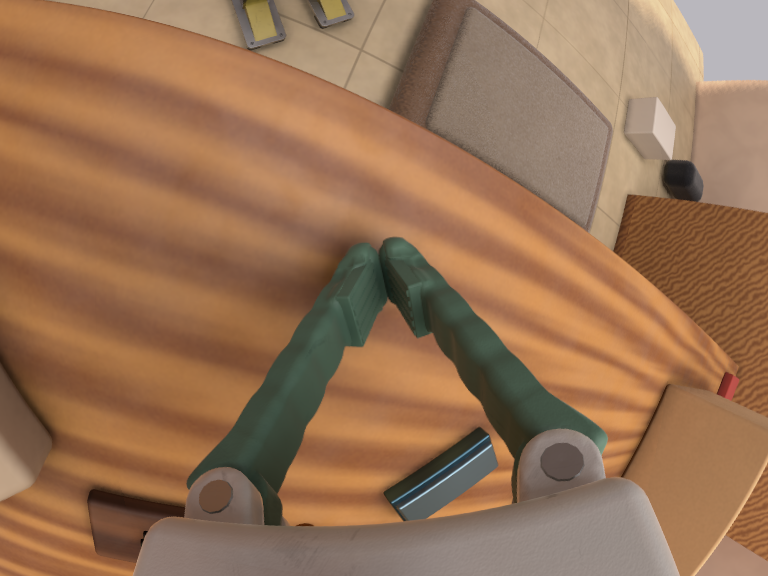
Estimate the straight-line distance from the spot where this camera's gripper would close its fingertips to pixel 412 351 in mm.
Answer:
68

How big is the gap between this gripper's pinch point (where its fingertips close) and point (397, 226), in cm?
3.3

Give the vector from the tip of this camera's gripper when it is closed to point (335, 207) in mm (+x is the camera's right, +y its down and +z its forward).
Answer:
(-24, -31, 5)

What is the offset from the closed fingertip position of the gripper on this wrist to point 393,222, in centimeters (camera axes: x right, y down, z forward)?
(0.6, -2.6, 2.0)

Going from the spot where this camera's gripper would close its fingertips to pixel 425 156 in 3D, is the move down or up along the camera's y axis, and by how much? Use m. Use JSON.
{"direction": "up", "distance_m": 0.064}

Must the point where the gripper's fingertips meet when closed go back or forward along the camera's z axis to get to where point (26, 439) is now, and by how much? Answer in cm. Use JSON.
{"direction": "back", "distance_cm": 6.6}

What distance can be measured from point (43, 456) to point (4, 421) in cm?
3.0

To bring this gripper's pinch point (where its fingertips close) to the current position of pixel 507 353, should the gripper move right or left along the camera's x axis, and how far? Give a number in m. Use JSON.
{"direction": "right", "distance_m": 0.035}

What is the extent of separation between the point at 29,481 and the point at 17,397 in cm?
4.5

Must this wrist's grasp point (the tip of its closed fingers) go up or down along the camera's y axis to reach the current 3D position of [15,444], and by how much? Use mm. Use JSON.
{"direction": "down", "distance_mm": 85}

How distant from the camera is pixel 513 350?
0.854ft

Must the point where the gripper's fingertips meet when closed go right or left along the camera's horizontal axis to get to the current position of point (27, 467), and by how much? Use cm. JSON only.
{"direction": "left", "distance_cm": 17.2}

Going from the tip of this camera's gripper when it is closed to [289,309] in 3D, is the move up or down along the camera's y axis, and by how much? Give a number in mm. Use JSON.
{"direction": "down", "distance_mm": 20}

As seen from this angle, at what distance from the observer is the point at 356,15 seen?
0.847 m

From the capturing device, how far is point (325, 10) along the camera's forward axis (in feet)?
2.571

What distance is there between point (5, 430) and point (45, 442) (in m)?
0.031

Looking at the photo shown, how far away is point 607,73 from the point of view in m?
1.315

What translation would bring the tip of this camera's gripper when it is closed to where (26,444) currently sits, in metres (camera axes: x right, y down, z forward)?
(-0.178, 0.087, -0.067)

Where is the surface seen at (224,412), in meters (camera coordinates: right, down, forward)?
(-0.087, 0.068, 0.180)

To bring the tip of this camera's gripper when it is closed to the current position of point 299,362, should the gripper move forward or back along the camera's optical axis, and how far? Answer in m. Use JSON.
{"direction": "back", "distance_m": 0.065}
